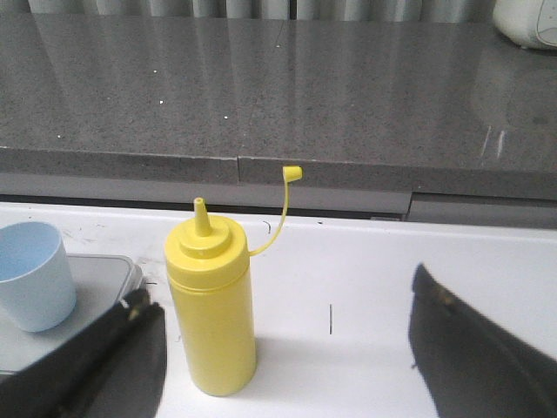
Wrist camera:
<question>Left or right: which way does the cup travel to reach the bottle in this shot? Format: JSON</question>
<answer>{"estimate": "right"}</answer>
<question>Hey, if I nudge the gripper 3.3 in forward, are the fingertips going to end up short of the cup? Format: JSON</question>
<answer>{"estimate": true}</answer>
